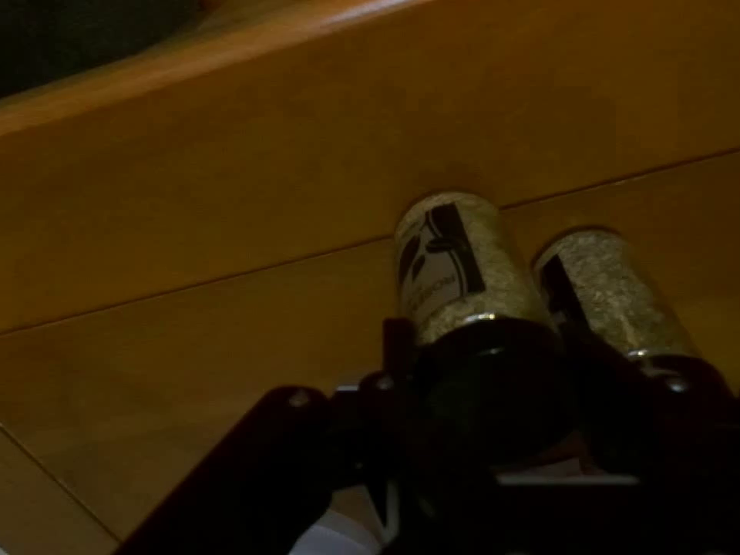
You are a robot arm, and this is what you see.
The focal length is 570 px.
> depth from camera for the spice jar near (455, 261)
(Unit: millimeters)
177
> depth from camera for the spot at (21, 254)
(Unit: millimeters)
237
> depth from camera for the spot at (181, 461)
(Unit: millimeters)
316
> depth from camera for the spot at (548, 290)
(Unit: millimeters)
214
> depth from camera for the spot at (373, 243)
(Unit: millimeters)
230
